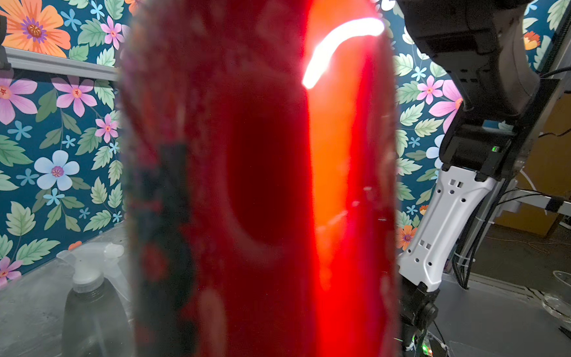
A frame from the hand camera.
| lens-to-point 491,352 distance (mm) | 495 |
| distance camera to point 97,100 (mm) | 527 |
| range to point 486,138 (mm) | 317 |
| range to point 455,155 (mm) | 346 |
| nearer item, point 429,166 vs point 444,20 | point 444,20 |
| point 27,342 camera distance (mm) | 317 |
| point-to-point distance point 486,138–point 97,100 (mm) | 789 |
